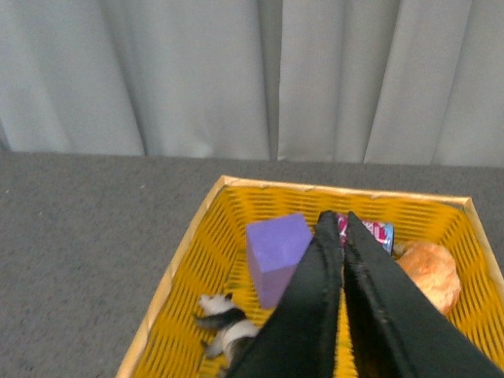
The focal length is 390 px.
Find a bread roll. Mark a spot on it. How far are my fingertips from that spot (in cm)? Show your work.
Where the fingertips would meet: pixel (338, 224), depth: about 10.2 cm
Bread roll: pixel (428, 262), depth: about 35.4 cm
Forward = object depth - fingertip depth = 35.4 - 10.2 = 25.2 cm
Right of the fingertips: about 10.8 cm
Down from the fingertips: about 8.1 cm
Straight-line distance = sqrt(forward^2 + right^2 + down^2) = sqrt(25.2^2 + 10.8^2 + 8.1^2) = 28.6 cm
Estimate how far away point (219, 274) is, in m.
0.386
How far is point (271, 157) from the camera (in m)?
0.571
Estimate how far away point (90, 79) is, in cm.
49.7
